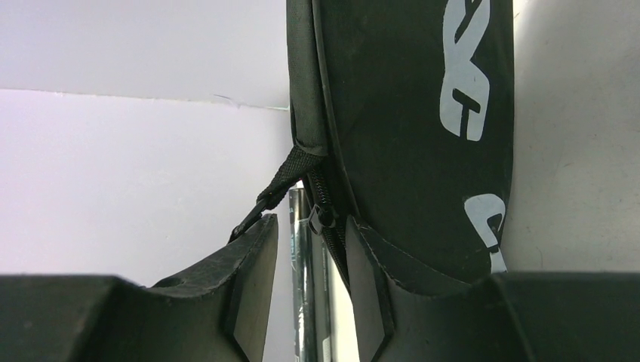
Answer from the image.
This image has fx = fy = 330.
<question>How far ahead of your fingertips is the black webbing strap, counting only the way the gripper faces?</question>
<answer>11 millimeters ahead.</answer>
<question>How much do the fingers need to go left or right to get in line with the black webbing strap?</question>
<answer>Maybe 4 millimeters to the left.</answer>
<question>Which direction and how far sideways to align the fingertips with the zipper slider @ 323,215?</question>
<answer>For the zipper slider @ 323,215: 6 millimeters to the right.</answer>
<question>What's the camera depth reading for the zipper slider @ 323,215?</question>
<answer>143 millimeters.</answer>
